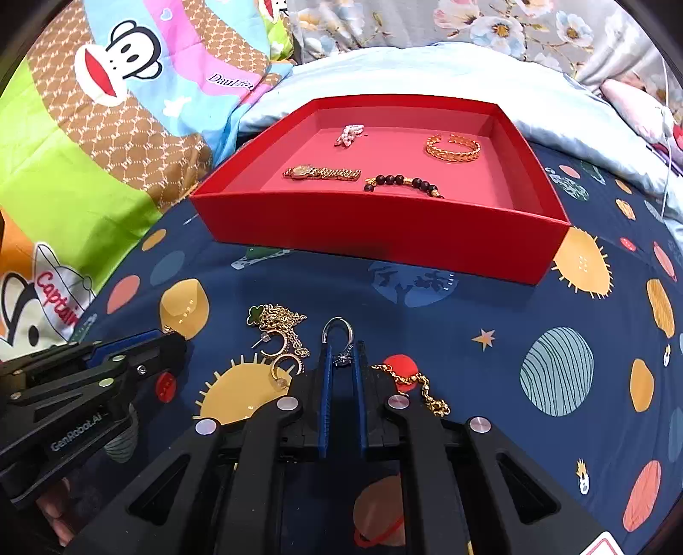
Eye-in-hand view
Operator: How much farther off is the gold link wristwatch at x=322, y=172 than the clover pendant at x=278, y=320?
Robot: around 8.4 centimetres
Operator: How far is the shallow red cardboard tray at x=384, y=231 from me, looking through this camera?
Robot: around 13.7 centimetres
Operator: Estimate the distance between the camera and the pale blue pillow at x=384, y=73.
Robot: around 41.1 centimetres
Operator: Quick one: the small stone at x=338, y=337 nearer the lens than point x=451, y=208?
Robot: no
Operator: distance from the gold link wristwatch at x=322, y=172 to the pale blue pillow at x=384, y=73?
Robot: around 39.6 centimetres
